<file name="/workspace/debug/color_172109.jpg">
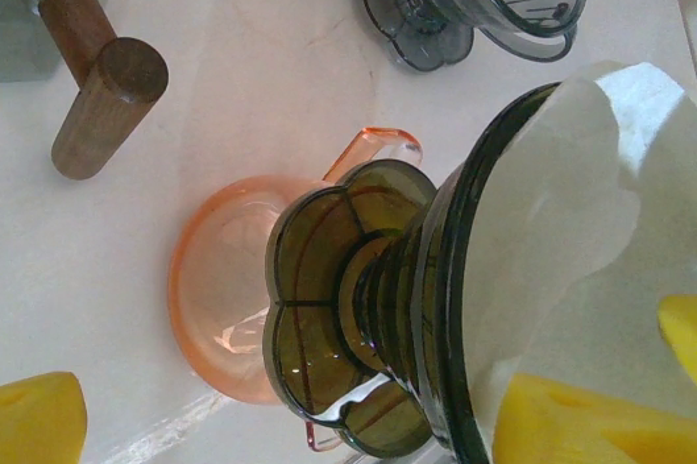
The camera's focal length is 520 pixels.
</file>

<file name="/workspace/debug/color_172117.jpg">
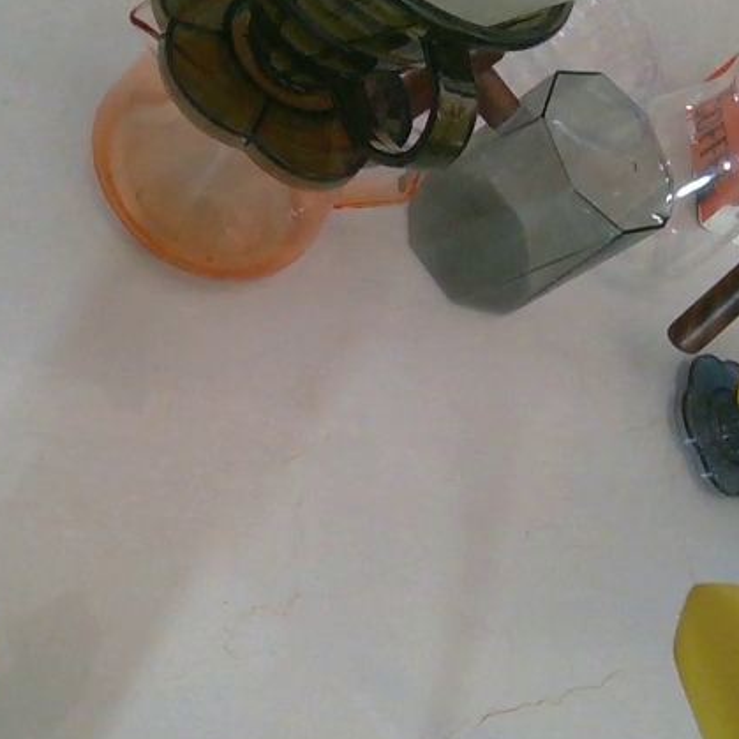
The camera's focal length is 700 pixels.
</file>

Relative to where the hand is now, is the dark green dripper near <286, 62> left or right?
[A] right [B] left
[B]
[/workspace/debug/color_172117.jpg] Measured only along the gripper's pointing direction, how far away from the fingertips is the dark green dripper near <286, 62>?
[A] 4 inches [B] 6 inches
[B]
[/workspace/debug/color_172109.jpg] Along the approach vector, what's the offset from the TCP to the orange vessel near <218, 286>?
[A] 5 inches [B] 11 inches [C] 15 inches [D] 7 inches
[A]
